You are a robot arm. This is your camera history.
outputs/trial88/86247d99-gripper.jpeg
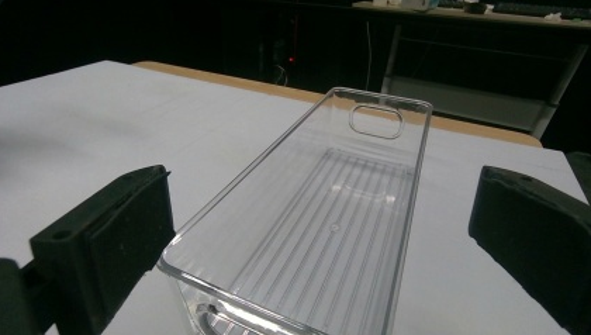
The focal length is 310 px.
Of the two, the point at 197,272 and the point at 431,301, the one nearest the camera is the point at 197,272.
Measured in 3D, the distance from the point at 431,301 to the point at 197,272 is 0.149 m.
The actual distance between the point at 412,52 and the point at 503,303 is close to 1.651 m.
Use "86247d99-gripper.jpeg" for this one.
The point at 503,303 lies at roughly 0.200 m from the camera.
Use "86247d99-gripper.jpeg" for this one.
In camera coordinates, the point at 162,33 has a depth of 1.494 m.
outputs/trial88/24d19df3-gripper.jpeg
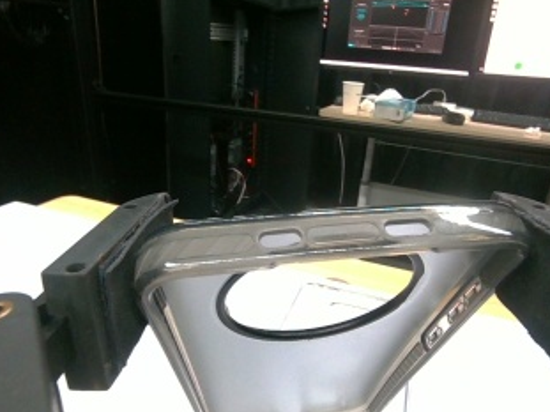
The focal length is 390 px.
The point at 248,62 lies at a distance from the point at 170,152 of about 0.817 m.
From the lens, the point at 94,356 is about 0.072 m away.
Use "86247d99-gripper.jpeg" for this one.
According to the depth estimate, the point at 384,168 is 0.327 m from the camera.
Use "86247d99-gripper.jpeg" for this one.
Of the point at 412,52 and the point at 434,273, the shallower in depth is the point at 434,273.
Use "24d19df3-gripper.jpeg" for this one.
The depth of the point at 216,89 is 2.052 m.
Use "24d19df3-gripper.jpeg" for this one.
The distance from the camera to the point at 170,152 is 1.646 m.
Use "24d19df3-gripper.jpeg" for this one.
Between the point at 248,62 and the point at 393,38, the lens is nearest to the point at 393,38.
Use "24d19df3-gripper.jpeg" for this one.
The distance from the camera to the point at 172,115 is 1.599 m.
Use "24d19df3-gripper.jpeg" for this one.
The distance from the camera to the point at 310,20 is 1.922 m.
